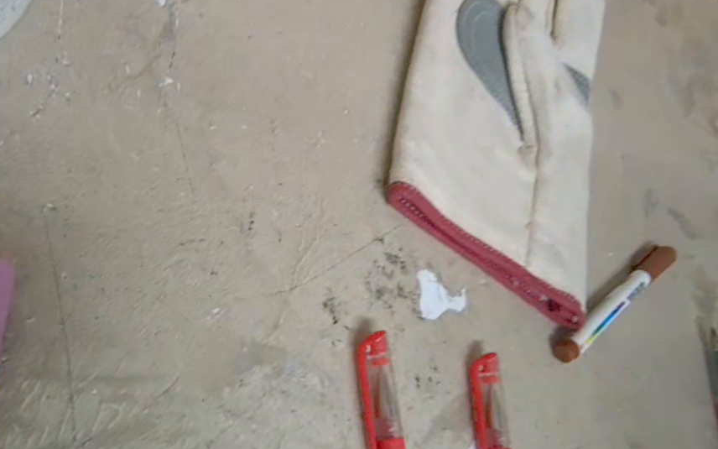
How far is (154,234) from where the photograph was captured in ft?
0.593

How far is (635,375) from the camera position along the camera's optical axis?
0.340 m

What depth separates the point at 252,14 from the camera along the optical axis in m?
0.235

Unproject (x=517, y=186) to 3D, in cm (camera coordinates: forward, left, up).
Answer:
(30.1, -7.6, 1.8)

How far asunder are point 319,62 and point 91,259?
13.4 cm

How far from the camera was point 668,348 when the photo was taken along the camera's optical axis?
37.1cm

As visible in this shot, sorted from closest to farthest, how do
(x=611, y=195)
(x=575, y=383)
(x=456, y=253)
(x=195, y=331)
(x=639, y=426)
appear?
(x=195, y=331)
(x=456, y=253)
(x=575, y=383)
(x=639, y=426)
(x=611, y=195)

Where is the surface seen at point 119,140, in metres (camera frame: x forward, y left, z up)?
(0.181, 0.082, 0.027)

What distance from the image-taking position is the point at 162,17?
20.6cm

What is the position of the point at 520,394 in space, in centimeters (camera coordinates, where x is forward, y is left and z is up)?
(27.5, -7.1, -7.3)

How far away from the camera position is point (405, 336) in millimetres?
240

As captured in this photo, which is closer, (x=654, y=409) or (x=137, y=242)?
(x=137, y=242)

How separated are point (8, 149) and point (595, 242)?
311 mm

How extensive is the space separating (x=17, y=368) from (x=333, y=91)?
0.541ft

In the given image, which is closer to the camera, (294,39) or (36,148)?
(36,148)

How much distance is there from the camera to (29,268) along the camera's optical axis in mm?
153

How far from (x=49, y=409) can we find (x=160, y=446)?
0.035 meters

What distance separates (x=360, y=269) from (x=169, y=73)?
0.104 metres

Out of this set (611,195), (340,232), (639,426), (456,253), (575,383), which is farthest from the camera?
(611,195)

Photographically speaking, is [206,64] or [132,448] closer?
[132,448]

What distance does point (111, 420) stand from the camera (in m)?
0.156

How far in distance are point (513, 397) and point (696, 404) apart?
0.165 m

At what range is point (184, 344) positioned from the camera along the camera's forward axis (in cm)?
17.7
